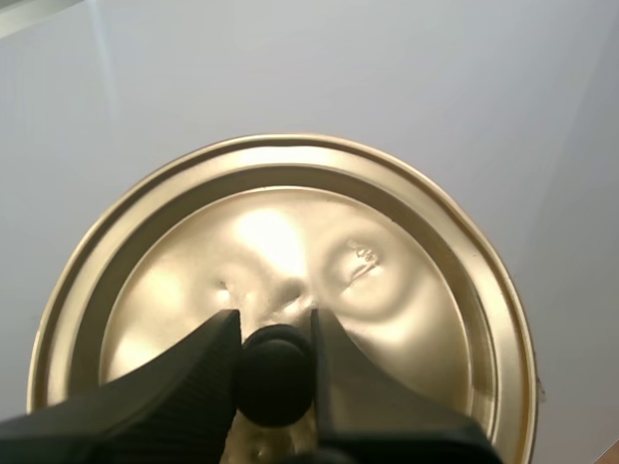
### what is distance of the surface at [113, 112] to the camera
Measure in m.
About 0.463 meters

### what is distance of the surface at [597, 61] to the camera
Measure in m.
About 0.514 meters

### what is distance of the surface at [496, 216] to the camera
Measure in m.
About 0.469 meters

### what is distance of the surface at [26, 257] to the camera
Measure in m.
About 0.432 meters

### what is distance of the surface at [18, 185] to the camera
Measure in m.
About 0.441 meters

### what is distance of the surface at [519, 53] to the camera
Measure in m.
About 0.502 meters

